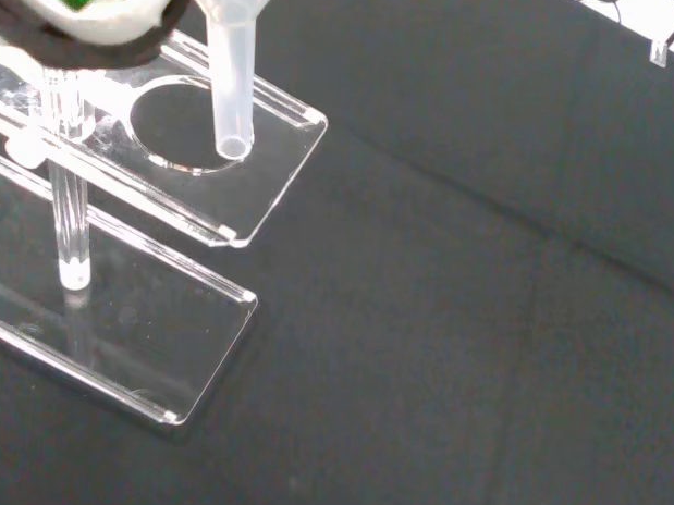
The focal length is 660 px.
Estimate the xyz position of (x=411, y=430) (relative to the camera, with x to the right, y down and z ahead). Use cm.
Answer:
(4.7, 11.3, 42.0)

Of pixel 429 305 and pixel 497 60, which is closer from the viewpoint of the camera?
pixel 429 305

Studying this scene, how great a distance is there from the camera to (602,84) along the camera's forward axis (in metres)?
0.675

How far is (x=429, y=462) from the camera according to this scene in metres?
0.413

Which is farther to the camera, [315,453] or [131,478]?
[315,453]

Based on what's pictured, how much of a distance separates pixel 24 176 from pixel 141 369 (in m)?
0.150

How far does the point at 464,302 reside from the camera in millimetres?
484

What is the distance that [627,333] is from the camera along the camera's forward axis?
51.6 cm

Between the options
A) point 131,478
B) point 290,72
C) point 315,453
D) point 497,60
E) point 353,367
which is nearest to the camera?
point 131,478

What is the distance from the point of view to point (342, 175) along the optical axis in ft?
1.675

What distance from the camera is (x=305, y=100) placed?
540mm

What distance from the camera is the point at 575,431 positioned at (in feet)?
1.498

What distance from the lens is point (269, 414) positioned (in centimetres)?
39.8

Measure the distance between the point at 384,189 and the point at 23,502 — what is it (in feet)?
1.038

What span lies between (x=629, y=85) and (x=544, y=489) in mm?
449

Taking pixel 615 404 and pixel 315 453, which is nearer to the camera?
pixel 315 453

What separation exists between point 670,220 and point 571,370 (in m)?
0.210

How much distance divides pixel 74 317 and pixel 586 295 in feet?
1.222

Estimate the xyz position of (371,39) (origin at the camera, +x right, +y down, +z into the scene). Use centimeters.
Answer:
(3.1, -19.2, 60.3)

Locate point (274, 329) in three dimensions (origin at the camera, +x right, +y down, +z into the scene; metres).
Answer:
(-0.040, 0.050, 0.428)

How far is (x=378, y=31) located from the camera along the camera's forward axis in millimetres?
612

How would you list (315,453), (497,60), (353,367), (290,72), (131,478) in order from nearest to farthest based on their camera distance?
(131,478)
(315,453)
(353,367)
(290,72)
(497,60)

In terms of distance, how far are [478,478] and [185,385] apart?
0.190 m
